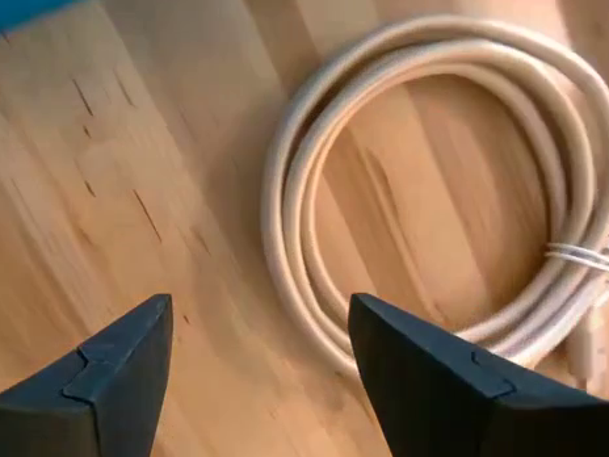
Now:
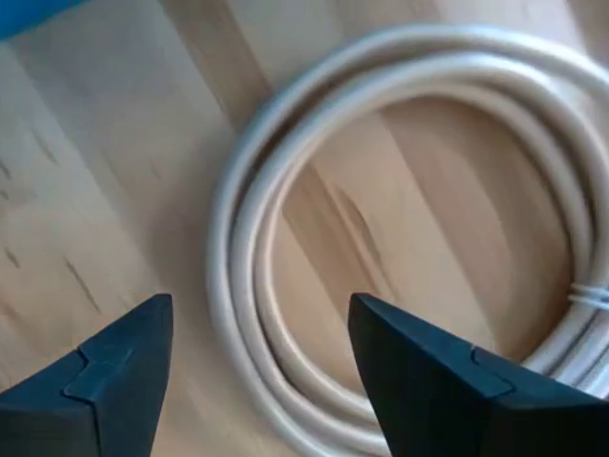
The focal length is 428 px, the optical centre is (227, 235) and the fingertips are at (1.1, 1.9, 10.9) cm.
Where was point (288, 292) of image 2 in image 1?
[321, 235]
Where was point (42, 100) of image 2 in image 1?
[126, 51]
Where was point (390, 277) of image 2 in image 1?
[403, 226]
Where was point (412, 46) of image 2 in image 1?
[433, 32]
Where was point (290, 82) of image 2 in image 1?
[335, 56]
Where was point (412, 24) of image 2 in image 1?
[434, 13]
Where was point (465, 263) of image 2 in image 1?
[464, 216]
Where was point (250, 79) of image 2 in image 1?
[302, 49]
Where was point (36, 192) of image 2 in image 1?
[114, 132]
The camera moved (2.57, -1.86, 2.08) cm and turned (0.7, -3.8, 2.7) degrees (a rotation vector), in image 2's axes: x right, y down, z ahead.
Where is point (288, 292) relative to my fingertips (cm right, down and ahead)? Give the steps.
In image 1: (321, 235)
Lens distortion: small
Corrected for the turn = (321, 235) rotated by (-0.7, 3.8, -2.7) degrees = (351, 235)
Shift in x = 351 - 288 = 63 px
Pixels from centre = 351 - 227 = 124 px
Depth = (focal length · move right - pixels from centre · move ahead) / shift = (428 · 2.57 - 124 · 2.08) / 63 = (1099.96 - 257.92) / 63 = 842.04 / 63 = 13.4 cm
Right of the camera = (x - centre x) · depth / focal length = (288 - 227) · 13.4 / 428 = 1.9 cm
Down from the camera = (y - centre y) · depth / focal length = (292 - 235) · 13.4 / 428 = 1.8 cm
Offset = (right, down, depth) - fingertips = (1.9, 1.8, 13.4) - (1.1, 1.9, 10.9) = (0.8, -0.1, 2.5) cm
Would the fingertips close on that exact spot? no
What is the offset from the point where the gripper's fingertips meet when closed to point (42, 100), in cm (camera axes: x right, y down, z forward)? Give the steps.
In image 1: (126, 51)
Lens distortion: small
Corrected for the turn = (126, 51) rotated by (-0.7, 3.8, -2.7) degrees = (148, 64)
Shift in x = 148 - 42 = 106 px
Pixels from centre = 148 - 227 = -79 px
Depth = (focal length · move right - pixels from centre · move ahead) / shift = (428 · 2.57 - (-79) · 2.08) / 106 = (1099.96 - (-164.32)) / 106 = 1264.28 / 106 = 11.9 cm
Right of the camera = (x - centre x) · depth / focal length = (42 - 227) · 11.9 / 428 = -5.1 cm
Down from the camera = (y - centre y) · depth / focal length = (100 - 235) · 11.9 / 428 = -3.8 cm
Offset = (right, down, depth) - fingertips = (-5.1, -3.8, 11.9) - (1.1, 1.9, 10.9) = (-6.2, -5.7, 1.0) cm
Would the fingertips close on that exact spot? no
